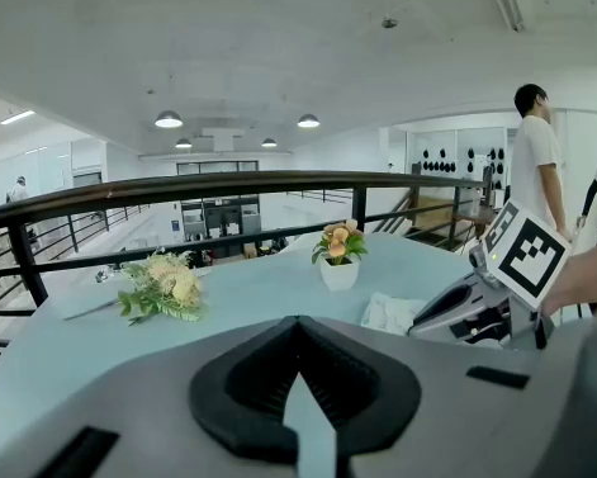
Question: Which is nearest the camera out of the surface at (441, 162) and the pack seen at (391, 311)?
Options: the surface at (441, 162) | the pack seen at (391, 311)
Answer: the pack seen at (391, 311)

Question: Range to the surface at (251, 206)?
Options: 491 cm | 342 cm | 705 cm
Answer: 705 cm

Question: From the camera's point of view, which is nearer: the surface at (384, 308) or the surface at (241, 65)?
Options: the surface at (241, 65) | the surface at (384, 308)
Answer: the surface at (384, 308)

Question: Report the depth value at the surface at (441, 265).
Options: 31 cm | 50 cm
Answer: 50 cm

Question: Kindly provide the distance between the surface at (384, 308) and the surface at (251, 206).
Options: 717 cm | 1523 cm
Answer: 717 cm

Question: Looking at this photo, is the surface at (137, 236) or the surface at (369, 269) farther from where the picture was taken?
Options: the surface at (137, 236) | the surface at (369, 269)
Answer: the surface at (137, 236)

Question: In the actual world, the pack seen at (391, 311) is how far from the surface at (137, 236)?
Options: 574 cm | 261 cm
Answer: 574 cm

